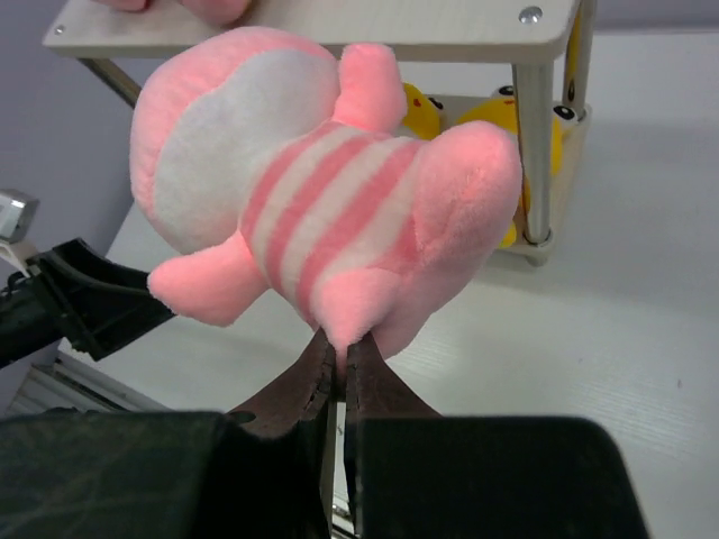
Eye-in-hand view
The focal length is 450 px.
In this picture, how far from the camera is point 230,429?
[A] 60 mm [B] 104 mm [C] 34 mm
[C]
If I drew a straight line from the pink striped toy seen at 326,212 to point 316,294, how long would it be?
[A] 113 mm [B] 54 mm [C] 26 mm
[C]
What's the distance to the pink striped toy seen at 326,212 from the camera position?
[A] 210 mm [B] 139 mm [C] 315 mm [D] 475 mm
[B]
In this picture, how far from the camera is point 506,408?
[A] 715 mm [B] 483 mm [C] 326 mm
[B]
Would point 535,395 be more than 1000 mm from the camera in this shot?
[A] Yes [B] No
[B]
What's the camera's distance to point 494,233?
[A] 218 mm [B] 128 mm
[B]
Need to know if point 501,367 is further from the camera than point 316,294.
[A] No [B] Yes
[B]
